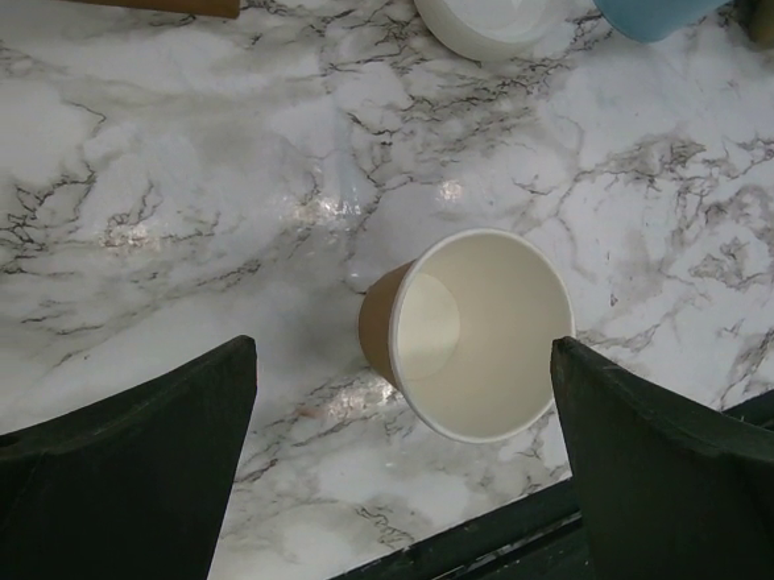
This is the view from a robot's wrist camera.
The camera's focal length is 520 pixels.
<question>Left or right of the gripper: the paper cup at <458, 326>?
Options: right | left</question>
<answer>right</answer>
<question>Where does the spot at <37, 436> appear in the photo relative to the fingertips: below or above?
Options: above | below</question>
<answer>below</answer>
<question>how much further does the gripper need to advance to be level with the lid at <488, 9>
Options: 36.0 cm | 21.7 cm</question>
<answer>21.7 cm</answer>
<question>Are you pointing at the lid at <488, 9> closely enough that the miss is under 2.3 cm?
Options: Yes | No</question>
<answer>No</answer>
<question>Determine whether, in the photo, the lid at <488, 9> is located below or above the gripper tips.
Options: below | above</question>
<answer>above</answer>
